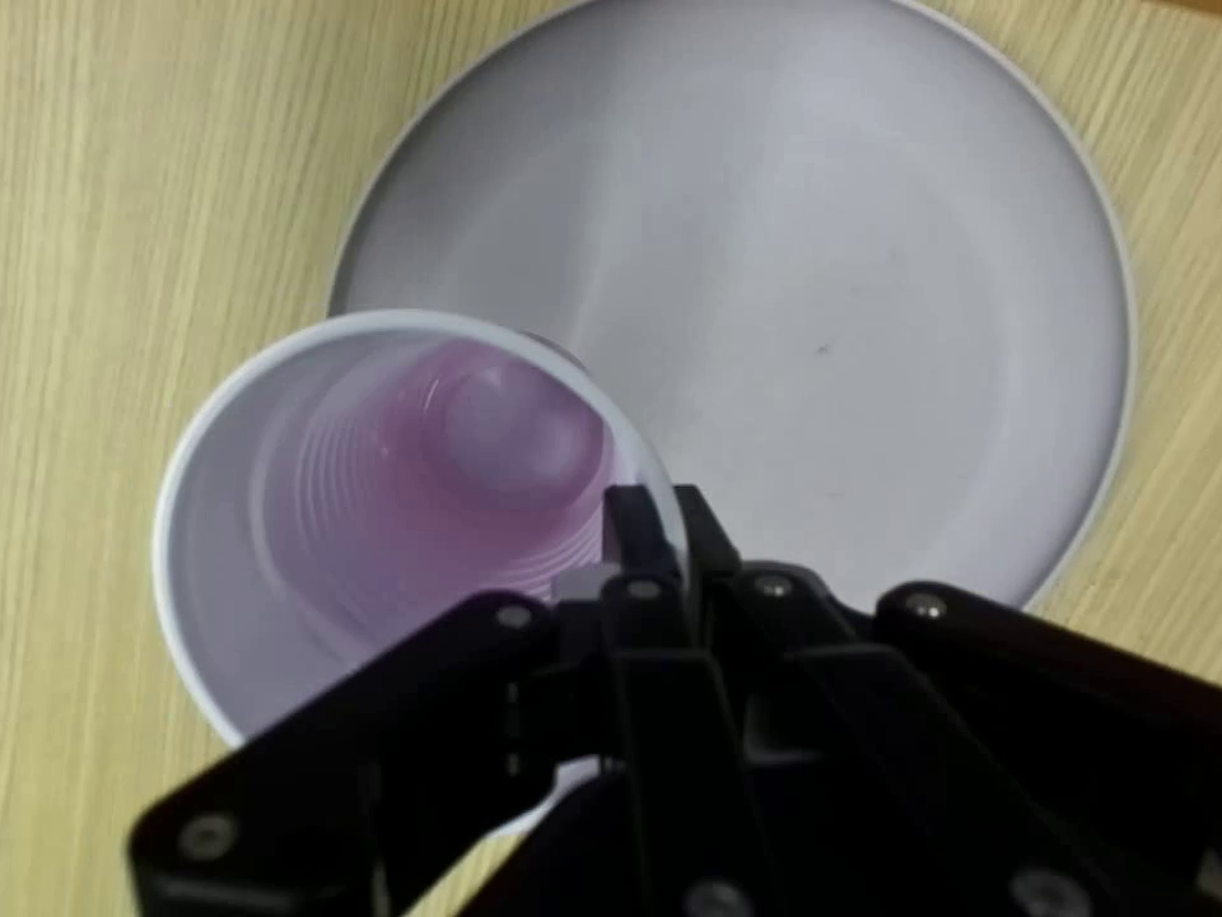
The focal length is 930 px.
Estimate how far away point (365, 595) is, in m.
0.214
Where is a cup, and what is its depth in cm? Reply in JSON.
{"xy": [377, 510], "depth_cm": 22.9}
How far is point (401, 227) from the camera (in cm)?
32.2
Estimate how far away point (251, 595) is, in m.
0.186
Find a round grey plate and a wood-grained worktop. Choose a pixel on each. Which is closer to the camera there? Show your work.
Round grey plate: pixel (810, 293), depth ≈ 31.2 cm
Wood-grained worktop: pixel (47, 383), depth ≈ 35.9 cm
Comparison: 31.2 < 35.9
Closer to the camera: round grey plate
